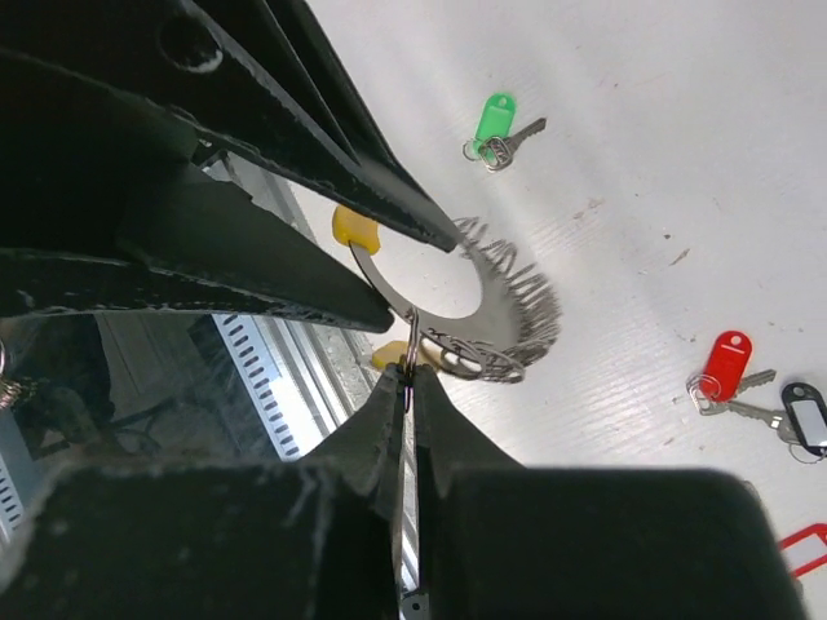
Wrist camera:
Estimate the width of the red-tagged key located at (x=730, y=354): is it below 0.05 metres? yep
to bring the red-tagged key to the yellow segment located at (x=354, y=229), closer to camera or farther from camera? closer
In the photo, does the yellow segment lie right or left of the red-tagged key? left
